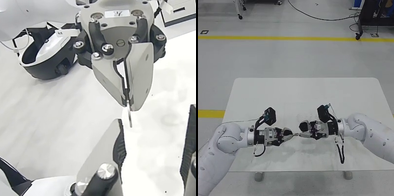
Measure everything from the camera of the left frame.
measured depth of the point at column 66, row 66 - 2745 millimeters
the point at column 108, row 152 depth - 102 millimeters
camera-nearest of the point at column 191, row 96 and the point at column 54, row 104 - The point at column 191, row 96
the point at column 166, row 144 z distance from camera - 300 millimeters
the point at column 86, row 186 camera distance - 85 millimeters
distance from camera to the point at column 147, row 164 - 293 millimeters
